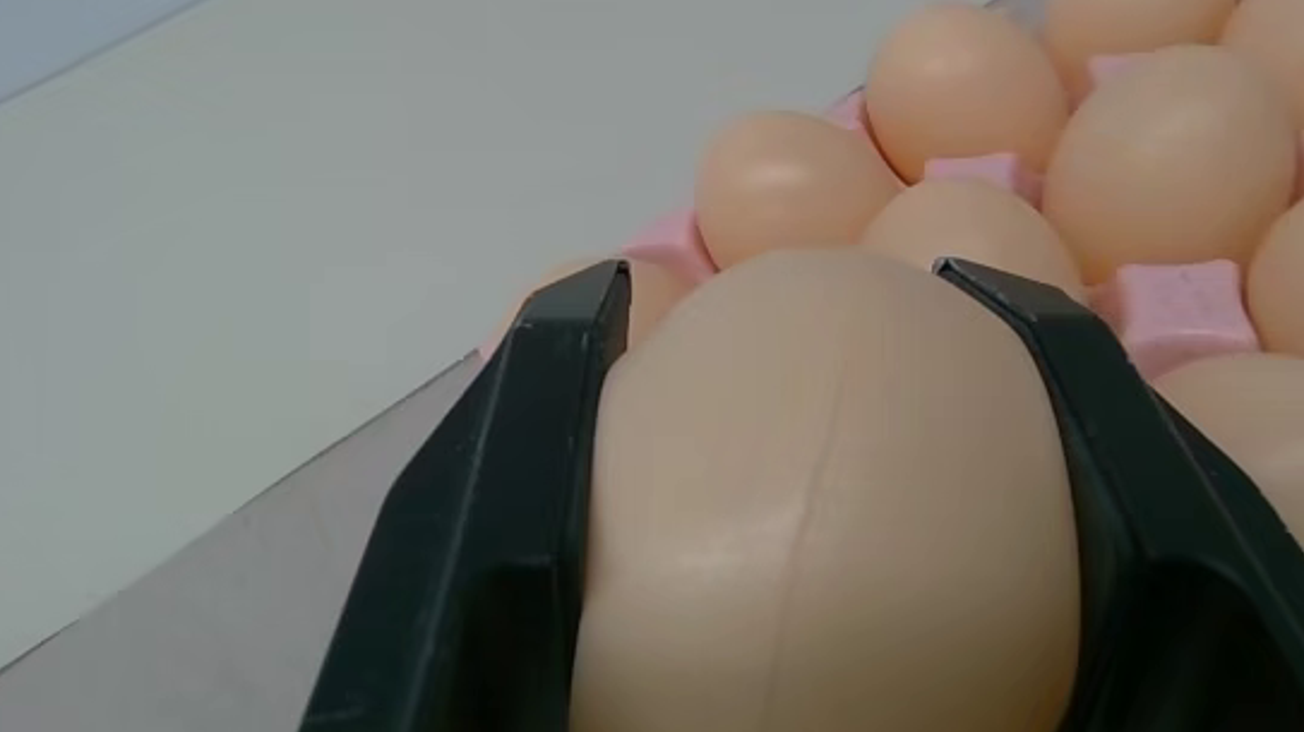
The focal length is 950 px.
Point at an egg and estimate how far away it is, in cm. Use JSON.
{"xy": [1170, 171], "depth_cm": 15.4}
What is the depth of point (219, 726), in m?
0.17
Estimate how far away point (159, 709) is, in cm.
17.9
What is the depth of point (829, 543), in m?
0.06
